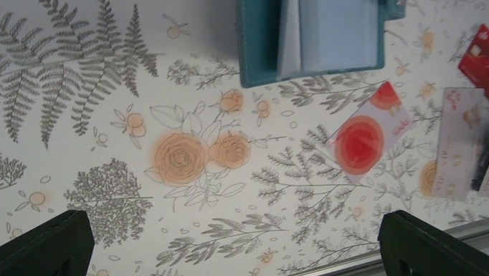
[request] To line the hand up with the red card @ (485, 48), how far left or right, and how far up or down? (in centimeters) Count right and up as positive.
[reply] +25.4, +0.0
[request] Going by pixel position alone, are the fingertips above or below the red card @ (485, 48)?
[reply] below
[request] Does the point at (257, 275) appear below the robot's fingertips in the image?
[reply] yes
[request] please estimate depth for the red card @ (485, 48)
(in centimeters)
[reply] 31.2
